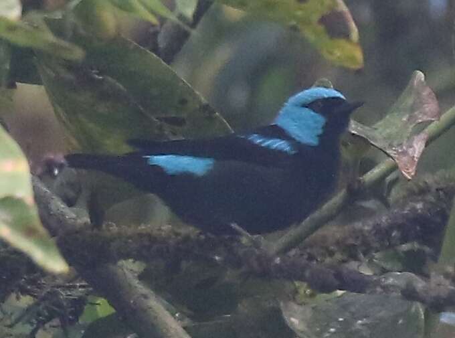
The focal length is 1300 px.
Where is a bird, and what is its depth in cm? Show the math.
Pixel: (242, 166)
Endpoints: (67, 164), (338, 150)
Apparent span = √((338 − 67)² + (164 − 150)²) = 271 px
Physical span ≈ 16.9 cm
Depth = focal length × physical span ÷ apparent span = 1300 × 16.9 ÷ 271 = 81.1 cm
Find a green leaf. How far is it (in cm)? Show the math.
Pixel: (125, 99)
Endpoints: (43, 81), (228, 126)
Apparent span = √((228 − 43)² + (126 − 81)²) = 190 px
Physical span ≈ 9.3 cm
Depth = focal length × physical span ÷ apparent span = 1300 × 9.3 ÷ 190 = 63.6 cm
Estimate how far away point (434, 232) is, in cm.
63.3
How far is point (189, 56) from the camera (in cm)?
88.6
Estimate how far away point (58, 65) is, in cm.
60.9
